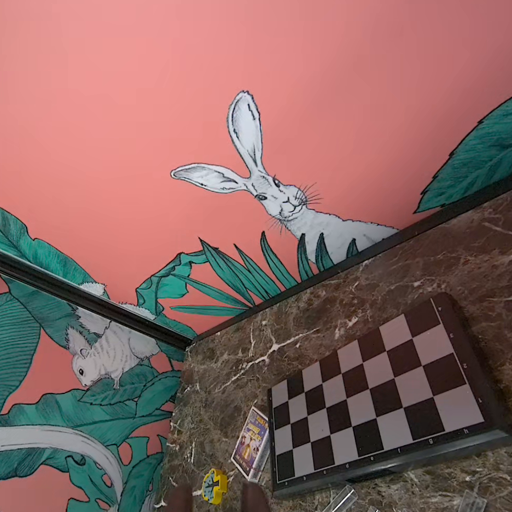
real length of the chessboard, in centimeters? No need to be exact.
Answer:
27 cm
